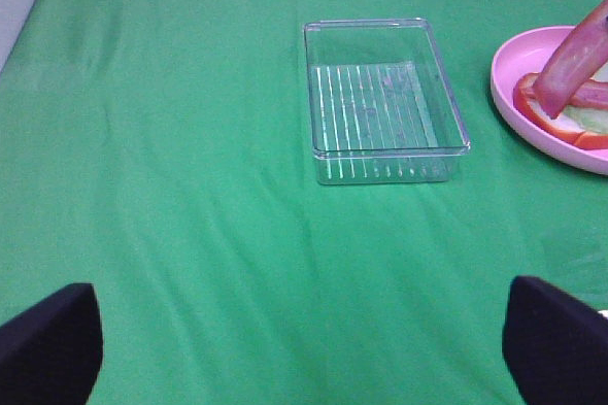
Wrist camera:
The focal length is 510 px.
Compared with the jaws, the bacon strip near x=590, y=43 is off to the right.
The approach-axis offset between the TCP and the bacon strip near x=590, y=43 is 347 mm.
